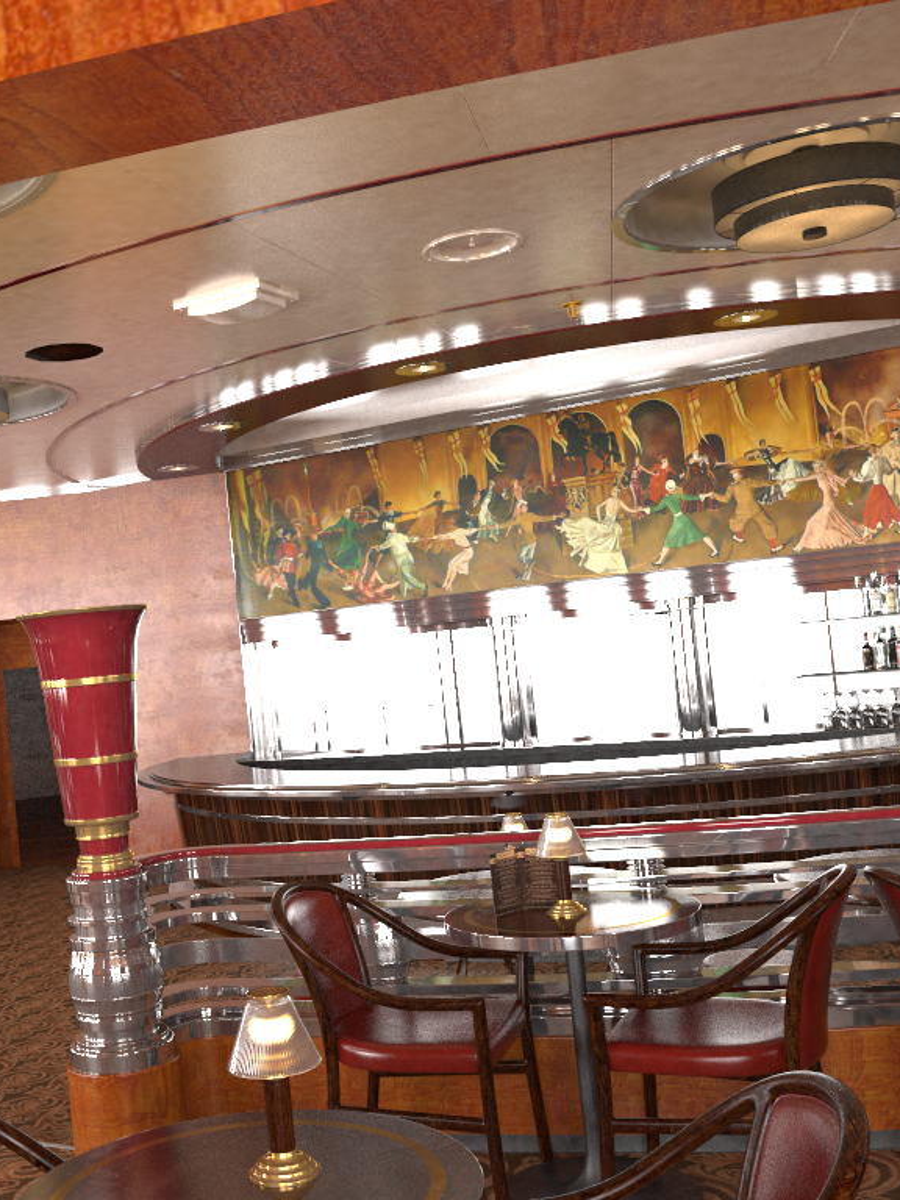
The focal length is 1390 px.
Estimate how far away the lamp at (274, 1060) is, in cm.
190.7
